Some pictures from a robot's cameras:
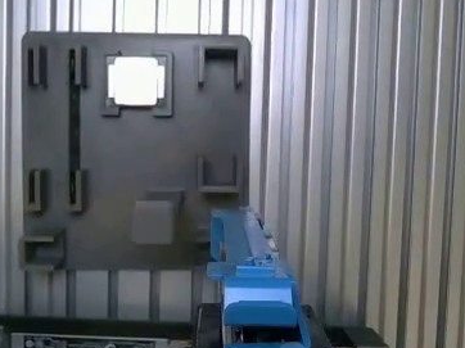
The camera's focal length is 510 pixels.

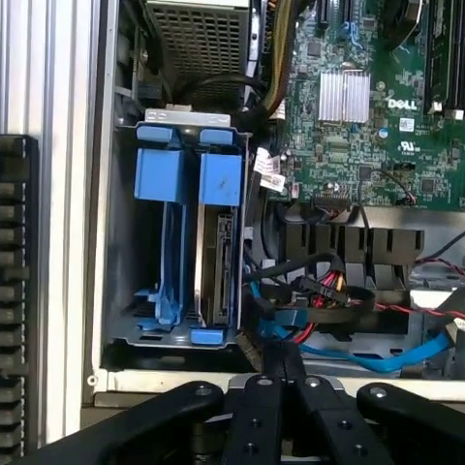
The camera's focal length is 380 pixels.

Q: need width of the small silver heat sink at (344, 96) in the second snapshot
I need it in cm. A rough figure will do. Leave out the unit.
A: 4
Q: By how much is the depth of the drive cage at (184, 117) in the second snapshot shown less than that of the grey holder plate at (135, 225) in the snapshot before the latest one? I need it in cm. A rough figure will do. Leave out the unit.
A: 13
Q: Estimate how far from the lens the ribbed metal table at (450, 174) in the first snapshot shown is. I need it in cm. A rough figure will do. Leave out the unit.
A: 48
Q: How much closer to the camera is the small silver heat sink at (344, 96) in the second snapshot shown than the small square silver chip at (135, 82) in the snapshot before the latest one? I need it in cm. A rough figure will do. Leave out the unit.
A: 11
